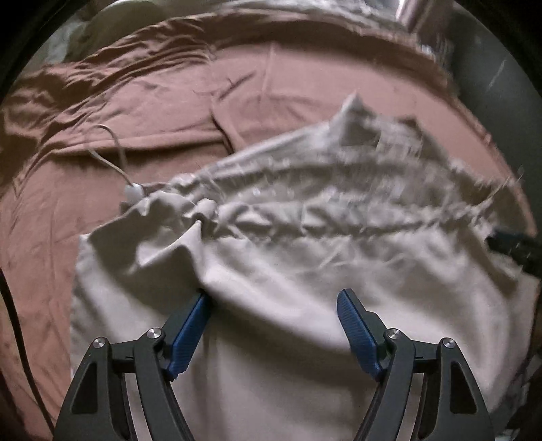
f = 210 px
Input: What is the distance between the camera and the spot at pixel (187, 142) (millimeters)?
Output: 182 mm.
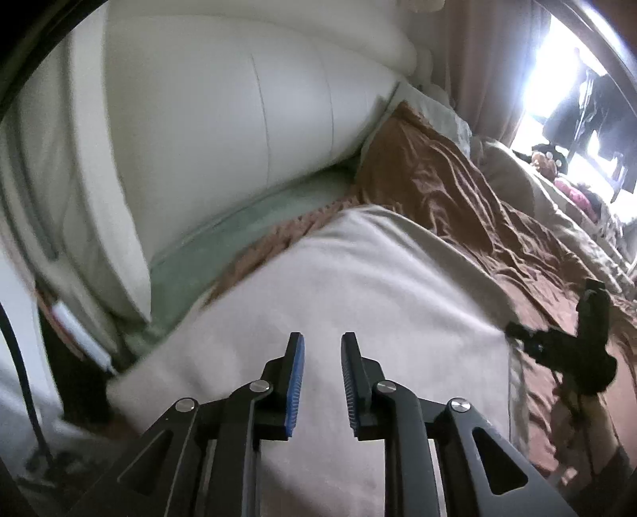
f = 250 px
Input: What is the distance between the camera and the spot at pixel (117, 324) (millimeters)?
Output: 237 mm.
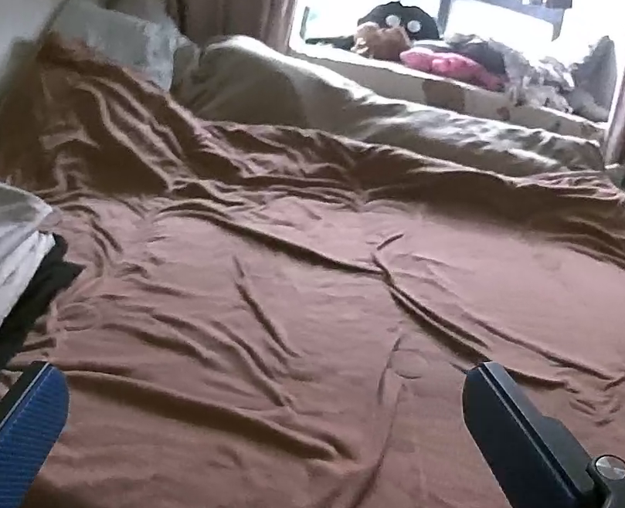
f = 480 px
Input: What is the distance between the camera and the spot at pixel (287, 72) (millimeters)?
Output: 1265 mm.
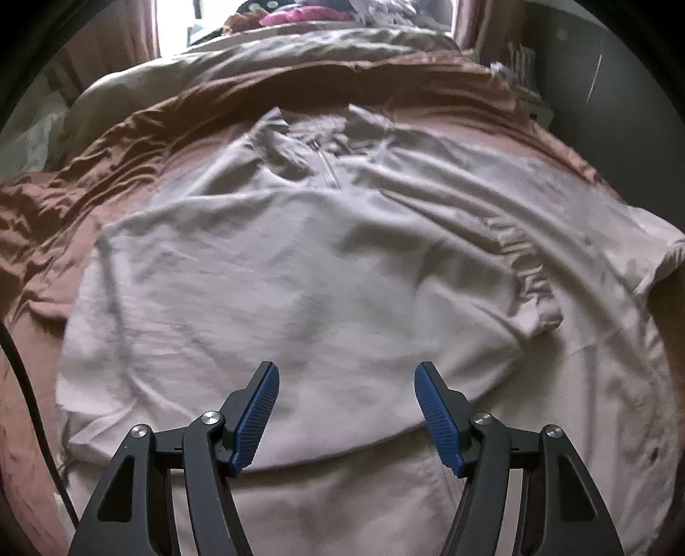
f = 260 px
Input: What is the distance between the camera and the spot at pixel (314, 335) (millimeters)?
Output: 165 mm.
